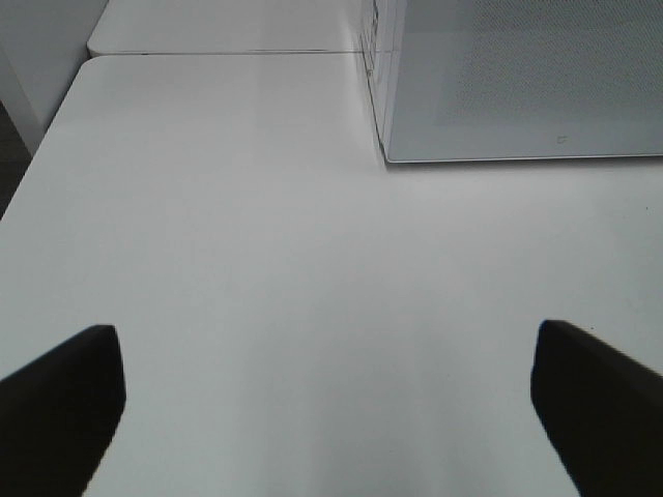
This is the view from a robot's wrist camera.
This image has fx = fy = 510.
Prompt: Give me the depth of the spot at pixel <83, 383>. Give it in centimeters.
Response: 10.2

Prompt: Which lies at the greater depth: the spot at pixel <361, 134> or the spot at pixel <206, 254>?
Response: spot at pixel <361, 134>

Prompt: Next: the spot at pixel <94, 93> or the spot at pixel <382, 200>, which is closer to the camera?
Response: spot at pixel <382, 200>

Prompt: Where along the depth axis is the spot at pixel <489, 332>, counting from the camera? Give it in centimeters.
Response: 39.7

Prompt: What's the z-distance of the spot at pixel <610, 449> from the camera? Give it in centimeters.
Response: 9.4

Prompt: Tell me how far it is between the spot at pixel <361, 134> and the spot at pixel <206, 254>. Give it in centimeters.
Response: 22.3

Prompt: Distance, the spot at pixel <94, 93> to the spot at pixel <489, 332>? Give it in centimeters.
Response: 51.8

